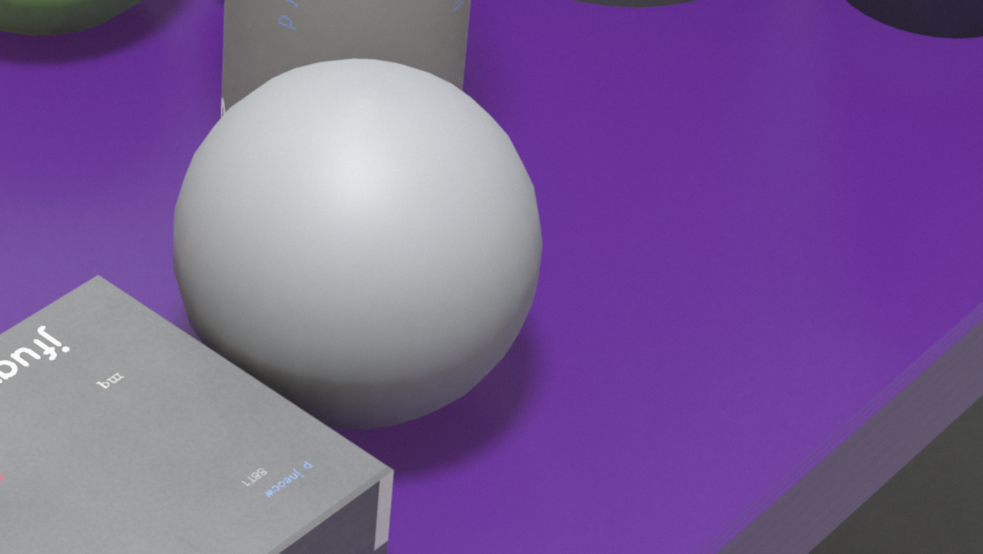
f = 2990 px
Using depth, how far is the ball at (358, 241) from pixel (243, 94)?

78 mm

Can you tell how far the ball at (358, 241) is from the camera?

507 mm

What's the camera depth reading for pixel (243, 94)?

575 mm

